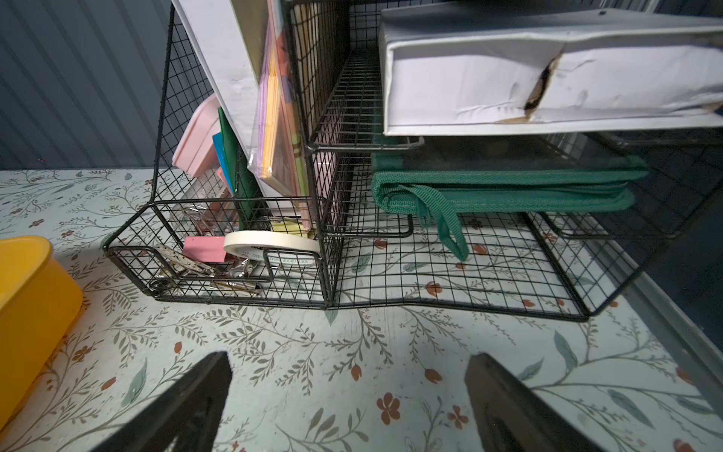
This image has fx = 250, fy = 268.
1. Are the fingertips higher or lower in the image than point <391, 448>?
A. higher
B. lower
A.
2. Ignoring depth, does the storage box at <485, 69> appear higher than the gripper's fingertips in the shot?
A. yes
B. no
A.
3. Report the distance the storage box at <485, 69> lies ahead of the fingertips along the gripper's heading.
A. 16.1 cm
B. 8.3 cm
B.
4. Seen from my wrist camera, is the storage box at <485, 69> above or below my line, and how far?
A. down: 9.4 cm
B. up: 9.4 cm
B.
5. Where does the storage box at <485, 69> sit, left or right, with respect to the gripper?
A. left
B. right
B.
